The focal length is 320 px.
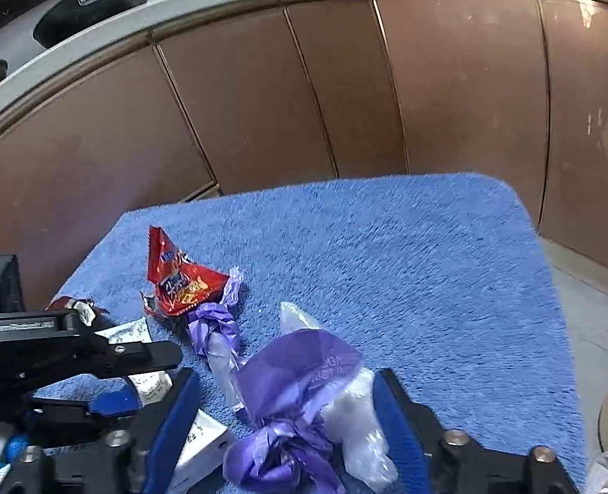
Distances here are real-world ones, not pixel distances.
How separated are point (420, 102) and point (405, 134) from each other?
0.133 meters

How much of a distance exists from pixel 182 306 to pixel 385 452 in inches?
6.69

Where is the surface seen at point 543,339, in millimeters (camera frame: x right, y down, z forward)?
(147, 50, 151)

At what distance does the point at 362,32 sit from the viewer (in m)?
0.709

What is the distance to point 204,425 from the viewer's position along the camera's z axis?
5.22 inches

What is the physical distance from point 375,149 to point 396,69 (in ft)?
0.828

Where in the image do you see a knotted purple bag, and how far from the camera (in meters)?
(292, 383), 0.108 meters

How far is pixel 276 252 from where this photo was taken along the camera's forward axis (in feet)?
0.955

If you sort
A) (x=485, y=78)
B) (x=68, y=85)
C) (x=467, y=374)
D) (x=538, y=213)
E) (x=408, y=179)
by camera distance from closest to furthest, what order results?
(x=467, y=374)
(x=408, y=179)
(x=68, y=85)
(x=485, y=78)
(x=538, y=213)

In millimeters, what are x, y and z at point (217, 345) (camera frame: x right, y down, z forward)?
(-55, 62, 195)

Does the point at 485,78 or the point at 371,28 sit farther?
the point at 371,28

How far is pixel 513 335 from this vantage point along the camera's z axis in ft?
0.531

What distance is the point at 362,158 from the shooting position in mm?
858

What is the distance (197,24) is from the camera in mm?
473

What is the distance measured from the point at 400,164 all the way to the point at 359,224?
77.3cm

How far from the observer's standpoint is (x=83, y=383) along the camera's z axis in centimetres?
22.5

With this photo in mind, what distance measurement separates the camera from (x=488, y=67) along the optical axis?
58.8 cm

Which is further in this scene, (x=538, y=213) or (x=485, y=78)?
(x=538, y=213)

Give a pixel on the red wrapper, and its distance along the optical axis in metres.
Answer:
(182, 283), 0.242 metres
